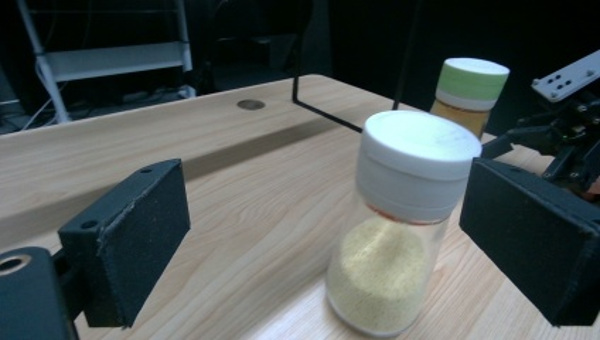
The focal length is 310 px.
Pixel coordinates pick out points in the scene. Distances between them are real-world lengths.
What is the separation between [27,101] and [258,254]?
2.165m

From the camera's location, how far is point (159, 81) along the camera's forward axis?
2.135 metres

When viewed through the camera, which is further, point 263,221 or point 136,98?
point 136,98

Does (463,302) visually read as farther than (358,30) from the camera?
No

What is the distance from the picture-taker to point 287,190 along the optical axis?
310mm

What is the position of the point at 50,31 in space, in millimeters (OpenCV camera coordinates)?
(-1316, -729, 1605)

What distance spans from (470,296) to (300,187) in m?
0.172

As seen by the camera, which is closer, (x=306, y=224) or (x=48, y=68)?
(x=306, y=224)

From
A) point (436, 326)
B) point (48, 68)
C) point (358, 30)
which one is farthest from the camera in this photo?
point (48, 68)

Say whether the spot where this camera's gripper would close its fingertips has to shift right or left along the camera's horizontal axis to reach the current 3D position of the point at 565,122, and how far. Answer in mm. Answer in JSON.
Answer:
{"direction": "right", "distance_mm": 317}

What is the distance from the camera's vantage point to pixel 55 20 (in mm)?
1598

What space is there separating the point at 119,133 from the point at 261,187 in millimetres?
210

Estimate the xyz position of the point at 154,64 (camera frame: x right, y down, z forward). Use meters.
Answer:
(-0.899, -0.655, 1.890)

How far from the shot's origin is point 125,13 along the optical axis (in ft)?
5.759

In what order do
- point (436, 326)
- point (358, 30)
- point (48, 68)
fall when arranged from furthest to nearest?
point (48, 68) > point (358, 30) > point (436, 326)

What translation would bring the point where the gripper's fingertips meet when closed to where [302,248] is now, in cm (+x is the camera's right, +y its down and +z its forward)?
(-0.8, 5.5, 13.0)

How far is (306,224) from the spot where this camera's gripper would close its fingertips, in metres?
0.159

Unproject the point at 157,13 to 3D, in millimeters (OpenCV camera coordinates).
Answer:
(-861, -947, 1843)

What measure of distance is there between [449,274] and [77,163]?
36.9 cm

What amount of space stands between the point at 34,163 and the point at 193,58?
188.2 centimetres

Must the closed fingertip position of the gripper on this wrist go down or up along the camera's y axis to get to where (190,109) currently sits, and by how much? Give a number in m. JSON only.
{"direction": "up", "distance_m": 0.100}

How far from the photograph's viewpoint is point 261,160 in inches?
13.99

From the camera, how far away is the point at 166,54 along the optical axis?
190.0cm

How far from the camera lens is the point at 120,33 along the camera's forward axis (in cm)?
178.7

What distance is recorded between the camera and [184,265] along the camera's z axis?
219mm

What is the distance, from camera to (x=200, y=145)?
1.234 ft

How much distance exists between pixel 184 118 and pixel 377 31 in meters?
0.796
